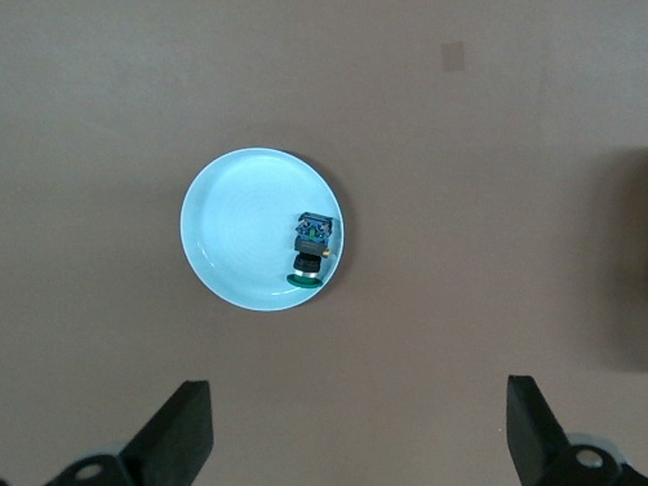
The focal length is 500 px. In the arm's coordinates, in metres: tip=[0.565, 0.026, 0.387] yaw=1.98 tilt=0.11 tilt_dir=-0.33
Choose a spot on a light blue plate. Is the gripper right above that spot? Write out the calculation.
Light blue plate: pixel (244, 204)
Where the gripper would land: (411, 192)
Offset right in the image: about -0.189 m
Offset up in the image: about -0.012 m
Image right, in the arm's axes = (cos(yaw), sin(yaw)) = (cos(1.98), sin(1.98)) = (-0.398, 0.917)
Image up, in the arm's axes = (-sin(yaw), cos(yaw)) = (-0.917, -0.398)
Move = offset right * image right + offset up * image up = -0.189 * (-0.398, 0.917) + (-0.012) * (-0.917, -0.398) = (0.086, -0.169) m
Goal = tip + move = (0.565, 0.026) + (0.086, -0.169) = (0.651, -0.143) m
Length of the move = sqrt(0.086^2 + (-0.169)^2) = 0.190 m
Lined up (within 0.02 m)? 0.190 >= 0.02, so no
